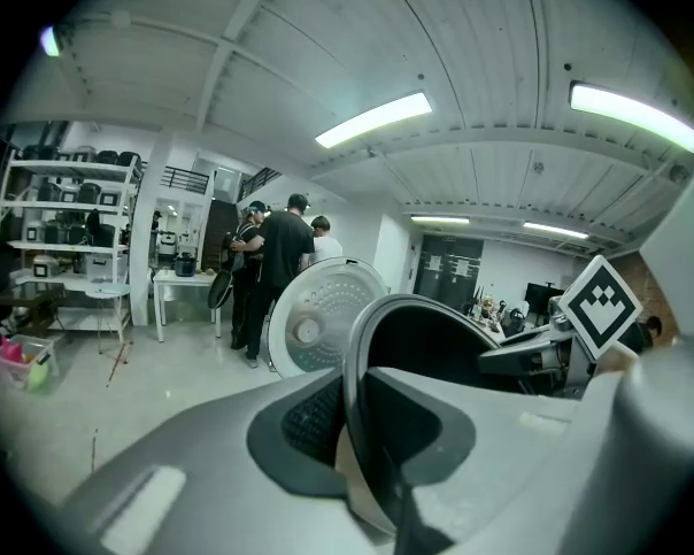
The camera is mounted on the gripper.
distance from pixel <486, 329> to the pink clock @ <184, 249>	not in view
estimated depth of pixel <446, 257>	467 centimeters
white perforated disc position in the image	<318, 328>
